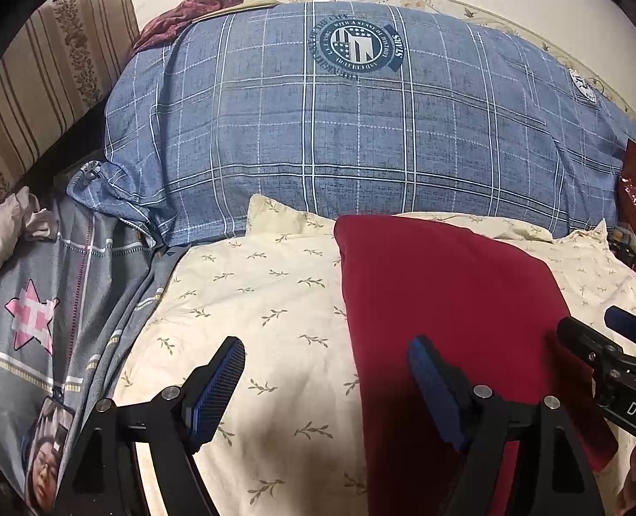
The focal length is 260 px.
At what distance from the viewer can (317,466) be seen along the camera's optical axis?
0.12 metres

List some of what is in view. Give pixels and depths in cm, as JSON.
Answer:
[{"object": "cream leaf-print pillow", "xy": [260, 319], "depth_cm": 22.9}, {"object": "big blue plaid pillow", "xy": [345, 128], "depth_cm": 36.0}]

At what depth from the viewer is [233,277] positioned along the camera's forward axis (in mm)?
295

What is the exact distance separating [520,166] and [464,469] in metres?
0.48

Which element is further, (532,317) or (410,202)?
(410,202)

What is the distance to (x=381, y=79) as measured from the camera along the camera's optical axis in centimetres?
33.7

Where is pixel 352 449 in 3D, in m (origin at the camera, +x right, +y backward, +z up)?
(0.021, -0.129, -0.117)

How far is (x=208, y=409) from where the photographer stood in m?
0.07

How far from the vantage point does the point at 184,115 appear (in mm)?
369

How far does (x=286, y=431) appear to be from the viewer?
142 mm

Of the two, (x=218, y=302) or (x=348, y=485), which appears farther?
(x=218, y=302)

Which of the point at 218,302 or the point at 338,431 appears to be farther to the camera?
the point at 218,302

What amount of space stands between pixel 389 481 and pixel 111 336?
294 mm

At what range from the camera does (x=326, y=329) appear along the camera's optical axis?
214 millimetres

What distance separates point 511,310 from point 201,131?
471 mm

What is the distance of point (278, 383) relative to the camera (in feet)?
0.57

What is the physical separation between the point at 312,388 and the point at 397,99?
1.324 feet

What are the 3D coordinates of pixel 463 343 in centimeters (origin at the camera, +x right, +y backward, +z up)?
(8.7, -13.4, -5.1)
